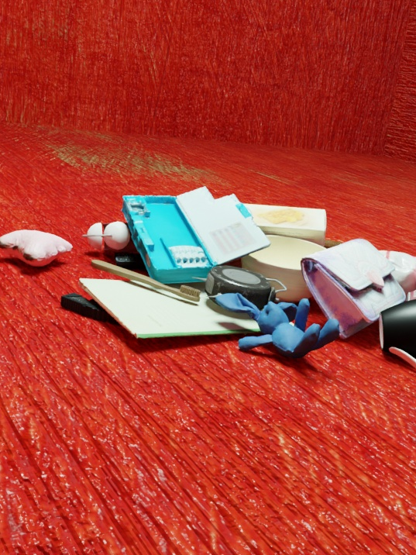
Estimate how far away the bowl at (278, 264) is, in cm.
110.6
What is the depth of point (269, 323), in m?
0.86
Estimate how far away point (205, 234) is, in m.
1.07
